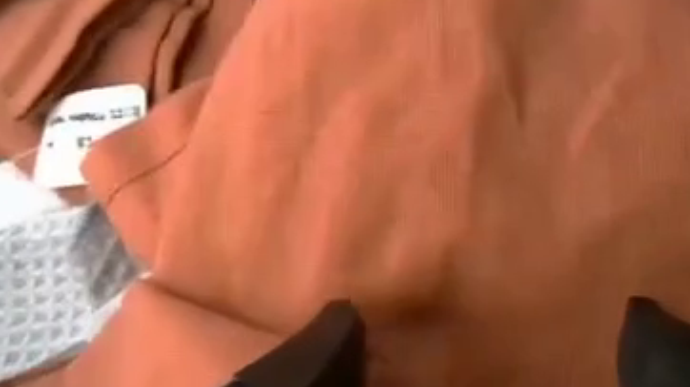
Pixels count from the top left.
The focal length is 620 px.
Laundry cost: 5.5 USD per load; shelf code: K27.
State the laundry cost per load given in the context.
The laundry cost is 5.5 USD per load.
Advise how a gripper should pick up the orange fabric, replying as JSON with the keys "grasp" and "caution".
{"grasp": "pinch a raised fold of the fabric between the fingertips and lift slowly", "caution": "avoid pulling on the white tag or snagging the cloth"}
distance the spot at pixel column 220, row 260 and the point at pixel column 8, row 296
The distance is about 5.6 in.
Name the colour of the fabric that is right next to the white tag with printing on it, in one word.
Orange
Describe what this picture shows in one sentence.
A close-up view shows wrinkled orange fabric with a white printed tag and a white-and-grey textured patterned item at the left, and two dark gripper tips at the bottom edge.
